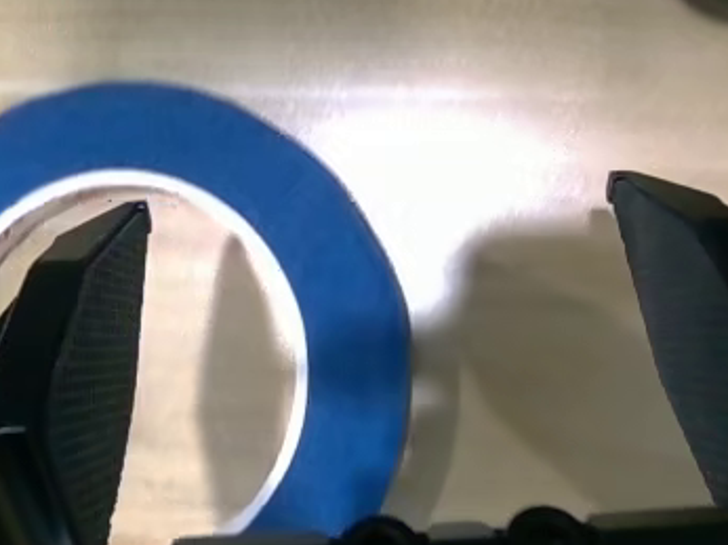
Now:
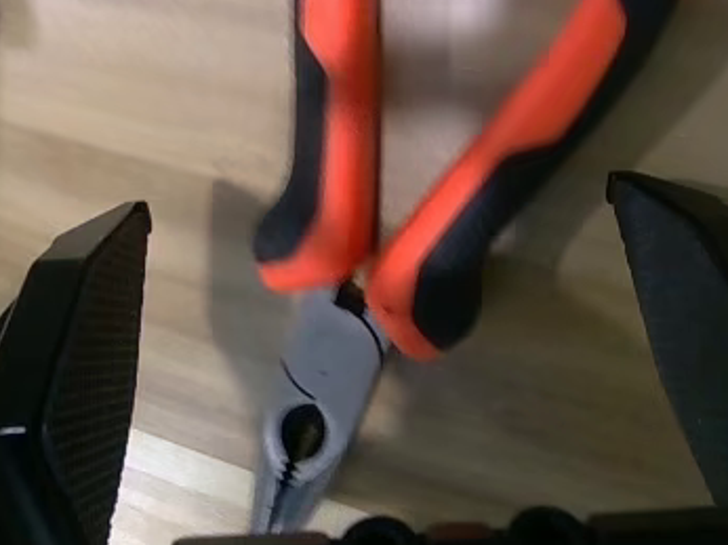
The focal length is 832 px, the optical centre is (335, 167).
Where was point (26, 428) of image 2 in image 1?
on the gripper
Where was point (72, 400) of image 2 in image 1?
on the gripper
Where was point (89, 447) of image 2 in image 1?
on the gripper
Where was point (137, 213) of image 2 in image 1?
on the gripper
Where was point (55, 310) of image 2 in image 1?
on the gripper
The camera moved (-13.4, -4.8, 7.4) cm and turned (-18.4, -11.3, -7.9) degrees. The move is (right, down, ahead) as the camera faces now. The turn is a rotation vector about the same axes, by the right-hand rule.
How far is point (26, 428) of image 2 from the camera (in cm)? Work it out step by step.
In image 1: it moves with the camera, so can't triangulate
Depth by eye ≈ 8.0 cm
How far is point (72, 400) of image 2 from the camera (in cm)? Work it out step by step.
In image 1: it moves with the camera, so can't triangulate
Depth by eye ≈ 9.0 cm
